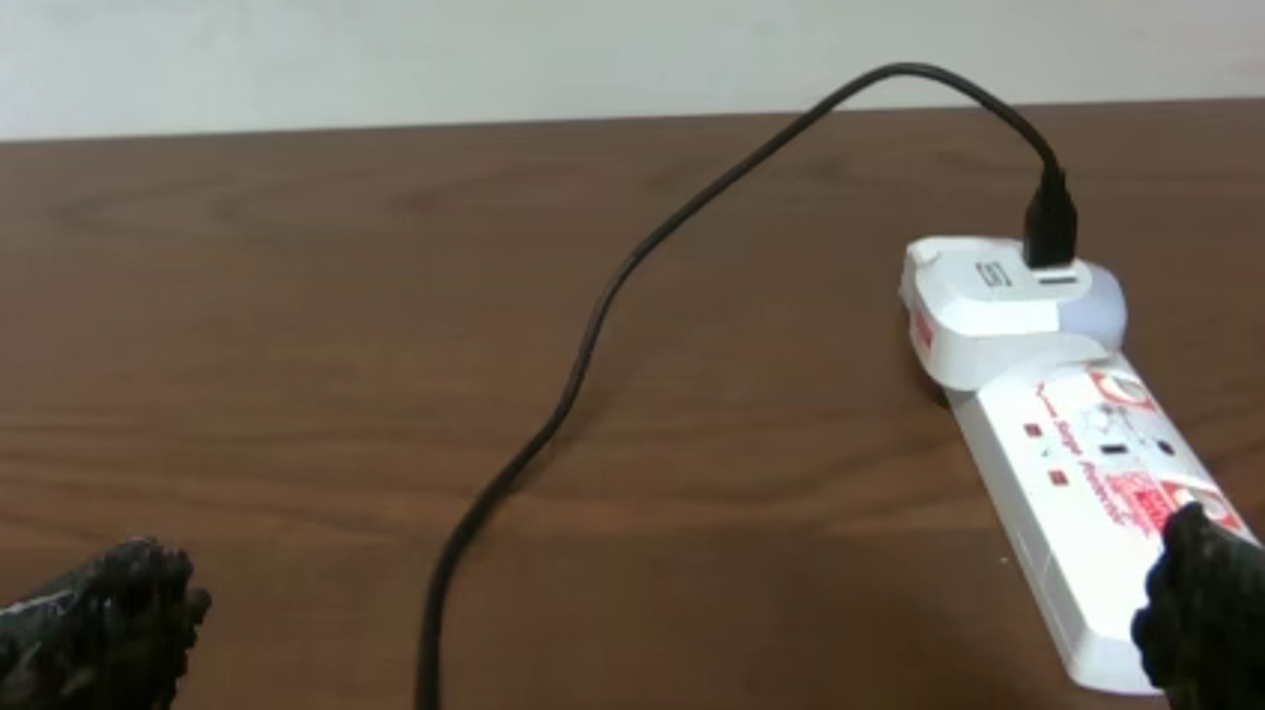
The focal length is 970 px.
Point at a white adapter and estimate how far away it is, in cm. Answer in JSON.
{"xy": [1090, 466], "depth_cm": 30.0}
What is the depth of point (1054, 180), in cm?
33.5
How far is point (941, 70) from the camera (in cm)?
57.7
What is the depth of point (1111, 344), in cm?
33.4
